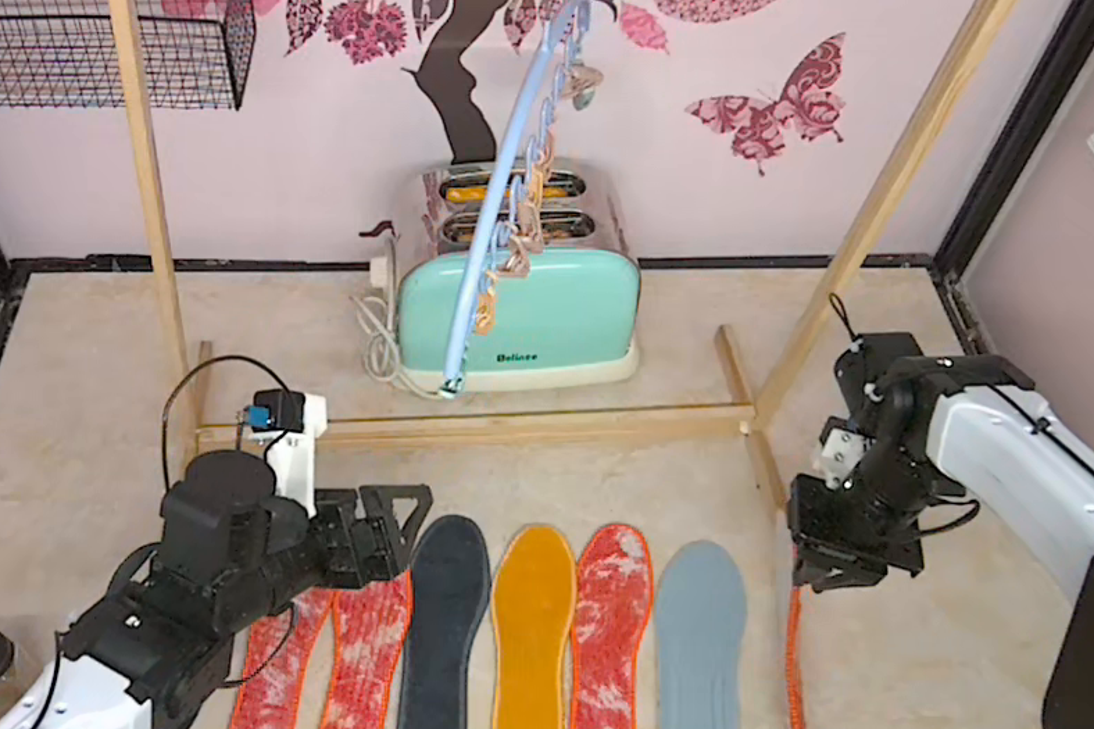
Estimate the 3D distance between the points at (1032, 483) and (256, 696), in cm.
63.4
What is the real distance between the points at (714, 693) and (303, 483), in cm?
43.7
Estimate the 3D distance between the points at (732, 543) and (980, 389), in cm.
39.5
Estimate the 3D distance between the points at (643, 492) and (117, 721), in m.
0.64
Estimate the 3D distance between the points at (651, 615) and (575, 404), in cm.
25.6
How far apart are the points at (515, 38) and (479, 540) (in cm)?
52.3
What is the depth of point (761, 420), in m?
1.05
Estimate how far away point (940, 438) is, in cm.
64.7
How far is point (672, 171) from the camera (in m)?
1.19
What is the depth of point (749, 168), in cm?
119.0
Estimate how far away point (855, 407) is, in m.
0.78
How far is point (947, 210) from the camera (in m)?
1.22
